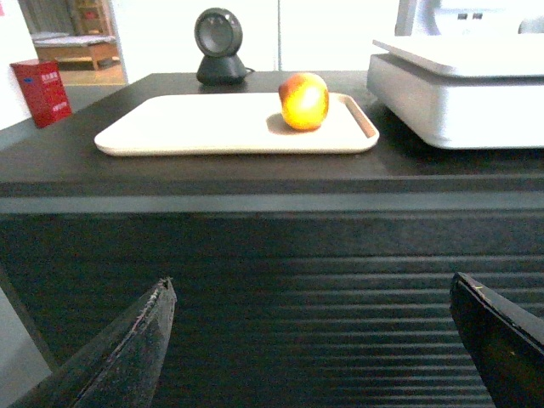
Question: Which one is closer to the fingertips here, the big white platform scale at pixel [459, 89] or the smooth red-and-yellow oval mango at pixel [303, 101]?
Answer: the big white platform scale

